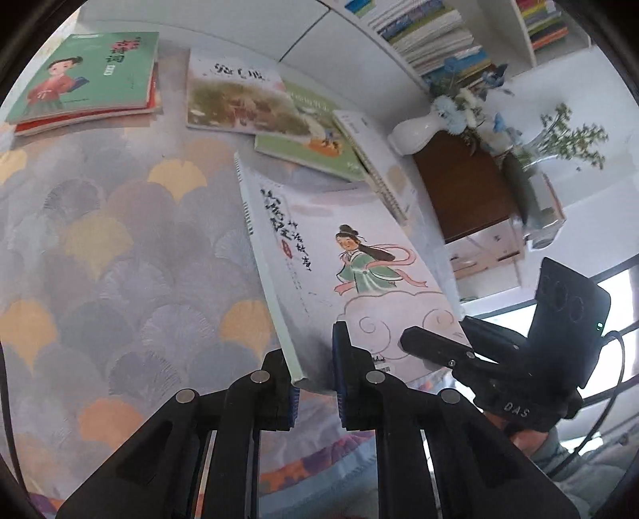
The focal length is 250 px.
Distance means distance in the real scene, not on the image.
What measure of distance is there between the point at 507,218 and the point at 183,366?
0.701m

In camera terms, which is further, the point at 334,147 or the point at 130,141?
the point at 334,147

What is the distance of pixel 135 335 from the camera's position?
0.433 ft

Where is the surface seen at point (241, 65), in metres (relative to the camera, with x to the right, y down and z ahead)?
(-0.127, -0.340, 0.300)

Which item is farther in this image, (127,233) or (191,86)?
(191,86)

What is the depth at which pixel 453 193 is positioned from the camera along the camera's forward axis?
0.596m

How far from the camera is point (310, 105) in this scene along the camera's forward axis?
370 mm

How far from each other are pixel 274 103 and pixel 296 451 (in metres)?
0.429

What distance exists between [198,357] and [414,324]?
6.49 inches

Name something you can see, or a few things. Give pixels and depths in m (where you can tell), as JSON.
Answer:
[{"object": "green book", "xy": [84, 76]}, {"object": "fan-patterned cloth", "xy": [120, 248], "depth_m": 0.140}]

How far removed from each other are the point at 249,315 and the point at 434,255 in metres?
0.457

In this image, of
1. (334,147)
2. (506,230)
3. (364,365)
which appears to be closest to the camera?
(364,365)

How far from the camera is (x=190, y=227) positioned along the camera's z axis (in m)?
0.184

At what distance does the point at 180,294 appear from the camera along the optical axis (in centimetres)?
16.4

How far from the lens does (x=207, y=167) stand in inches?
8.27

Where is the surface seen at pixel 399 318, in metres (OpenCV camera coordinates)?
(0.064, 0.041, 0.178)

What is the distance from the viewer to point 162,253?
16.3 centimetres

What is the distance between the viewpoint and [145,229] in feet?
0.517
